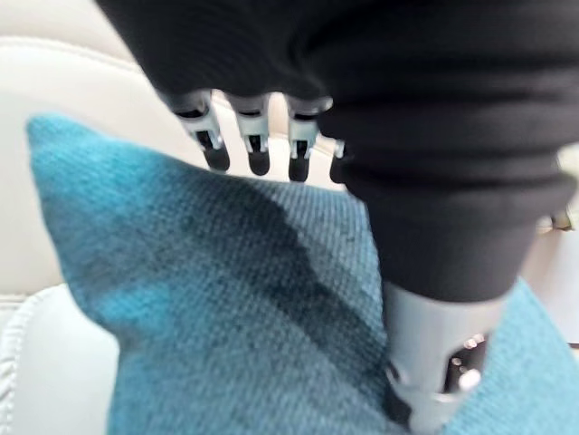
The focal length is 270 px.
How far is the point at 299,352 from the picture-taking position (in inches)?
3.91

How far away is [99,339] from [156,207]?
100 millimetres

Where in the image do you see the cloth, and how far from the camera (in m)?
[227,317], 0.104 m

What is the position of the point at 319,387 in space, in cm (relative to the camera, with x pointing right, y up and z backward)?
(0.8, -5.5, -9.2)

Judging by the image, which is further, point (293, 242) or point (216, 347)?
point (293, 242)

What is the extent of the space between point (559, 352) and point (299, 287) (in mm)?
148

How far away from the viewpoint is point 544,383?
12.4 centimetres

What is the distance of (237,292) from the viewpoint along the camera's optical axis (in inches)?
4.29

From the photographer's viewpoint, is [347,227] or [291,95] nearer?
[291,95]

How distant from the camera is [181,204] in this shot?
0.12 m

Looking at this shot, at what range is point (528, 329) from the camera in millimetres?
141

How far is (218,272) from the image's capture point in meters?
0.11

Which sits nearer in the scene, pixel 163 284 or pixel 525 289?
pixel 163 284

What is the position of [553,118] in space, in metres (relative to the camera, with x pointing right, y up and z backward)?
(0.042, 0.018, -0.044)

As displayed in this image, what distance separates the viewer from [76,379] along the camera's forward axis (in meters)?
0.14

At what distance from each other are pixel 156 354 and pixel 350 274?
7.8cm

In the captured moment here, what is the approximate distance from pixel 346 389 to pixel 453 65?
9.4 centimetres

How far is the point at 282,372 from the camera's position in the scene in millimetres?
95
